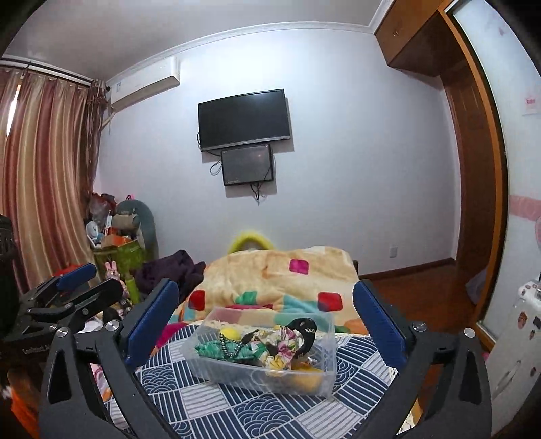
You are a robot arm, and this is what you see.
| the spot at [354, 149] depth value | 148 cm |
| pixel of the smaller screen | [248, 168] |
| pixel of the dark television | [245, 120] |
